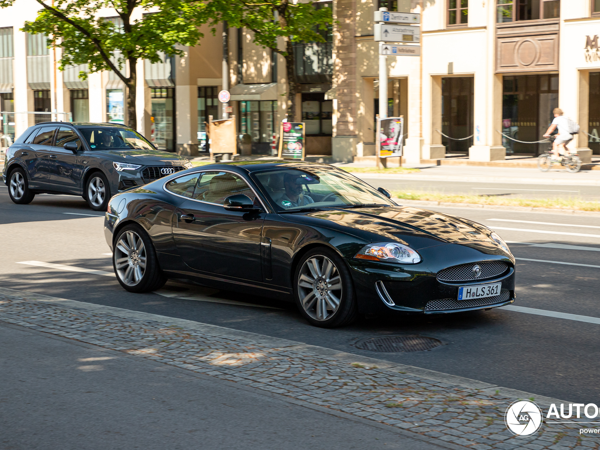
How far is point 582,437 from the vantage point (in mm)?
4329

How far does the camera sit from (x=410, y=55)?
94.9 feet

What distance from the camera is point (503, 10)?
103ft

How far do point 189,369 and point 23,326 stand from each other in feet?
6.51

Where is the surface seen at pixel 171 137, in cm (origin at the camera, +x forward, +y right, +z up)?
(4530, -693, 471)

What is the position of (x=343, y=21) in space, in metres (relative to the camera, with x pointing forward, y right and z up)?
(36.77, 1.90, 8.92)

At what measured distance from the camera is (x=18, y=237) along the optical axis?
43.5ft

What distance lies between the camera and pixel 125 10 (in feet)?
109

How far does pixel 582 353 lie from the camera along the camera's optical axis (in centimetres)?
622

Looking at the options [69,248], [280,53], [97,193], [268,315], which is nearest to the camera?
[268,315]

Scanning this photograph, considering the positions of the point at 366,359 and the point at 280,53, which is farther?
the point at 280,53

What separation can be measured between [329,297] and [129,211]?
2866mm

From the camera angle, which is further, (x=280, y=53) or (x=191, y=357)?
(x=280, y=53)

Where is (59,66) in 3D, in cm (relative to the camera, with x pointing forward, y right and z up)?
(3484, -988, 652)

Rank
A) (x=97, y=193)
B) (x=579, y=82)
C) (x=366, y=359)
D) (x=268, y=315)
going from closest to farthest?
1. (x=366, y=359)
2. (x=268, y=315)
3. (x=97, y=193)
4. (x=579, y=82)

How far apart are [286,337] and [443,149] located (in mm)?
28371

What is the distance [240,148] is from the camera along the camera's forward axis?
41939 mm

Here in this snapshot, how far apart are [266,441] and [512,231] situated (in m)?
9.97

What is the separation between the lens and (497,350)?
20.8 feet

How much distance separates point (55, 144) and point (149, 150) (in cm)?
206

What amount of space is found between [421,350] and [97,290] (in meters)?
4.02

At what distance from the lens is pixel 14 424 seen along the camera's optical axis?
186 inches

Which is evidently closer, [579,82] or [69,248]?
[69,248]
